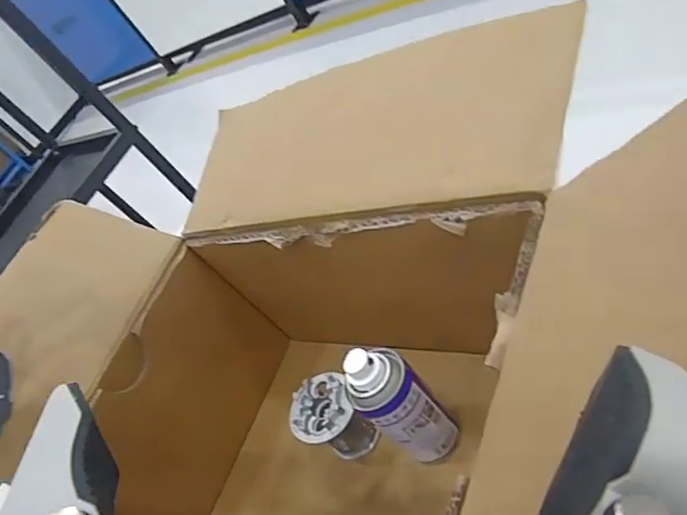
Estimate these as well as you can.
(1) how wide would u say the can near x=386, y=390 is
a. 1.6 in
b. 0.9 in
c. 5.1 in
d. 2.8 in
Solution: a.
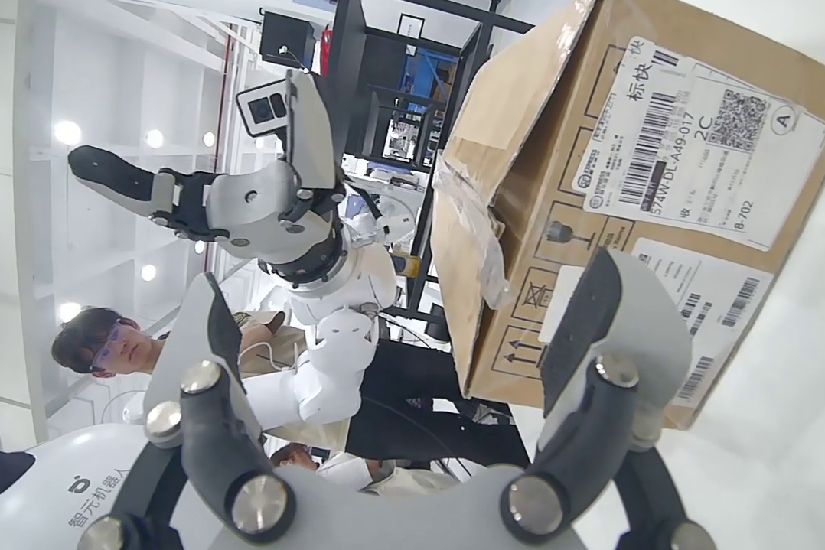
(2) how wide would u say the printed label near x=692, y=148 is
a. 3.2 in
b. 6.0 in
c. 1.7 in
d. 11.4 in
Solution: a.
